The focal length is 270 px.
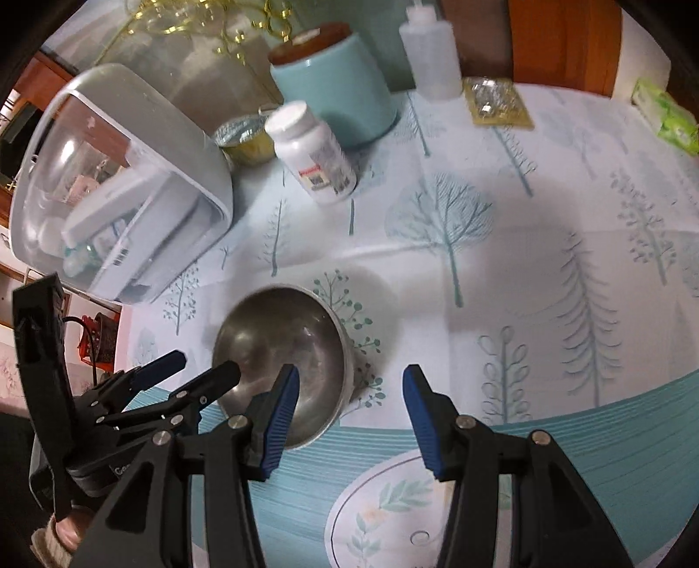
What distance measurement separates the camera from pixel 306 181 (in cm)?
21.7

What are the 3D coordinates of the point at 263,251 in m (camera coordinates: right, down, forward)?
(-0.090, -0.051, 0.263)

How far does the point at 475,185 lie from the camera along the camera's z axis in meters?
0.202

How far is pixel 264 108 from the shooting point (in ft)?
0.997

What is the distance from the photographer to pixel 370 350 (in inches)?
7.80

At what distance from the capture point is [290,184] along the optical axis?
0.920 feet

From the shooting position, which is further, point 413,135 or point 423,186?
point 413,135

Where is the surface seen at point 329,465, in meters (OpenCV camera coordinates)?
(-0.017, 0.131, 0.183)

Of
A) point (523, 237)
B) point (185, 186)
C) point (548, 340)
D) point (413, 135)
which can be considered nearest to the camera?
point (548, 340)

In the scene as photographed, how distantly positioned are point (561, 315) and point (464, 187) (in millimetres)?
135

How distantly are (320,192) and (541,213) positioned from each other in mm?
197

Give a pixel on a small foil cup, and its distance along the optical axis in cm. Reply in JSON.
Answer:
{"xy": [245, 136], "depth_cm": 27.8}

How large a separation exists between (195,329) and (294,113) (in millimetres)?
249

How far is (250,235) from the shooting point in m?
0.279

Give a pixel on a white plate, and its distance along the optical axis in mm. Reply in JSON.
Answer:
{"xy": [393, 516], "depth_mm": 154}

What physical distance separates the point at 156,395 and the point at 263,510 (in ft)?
0.710

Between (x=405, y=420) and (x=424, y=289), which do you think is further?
(x=424, y=289)

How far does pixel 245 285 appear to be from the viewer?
261mm

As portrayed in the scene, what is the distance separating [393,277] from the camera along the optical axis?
20.7cm
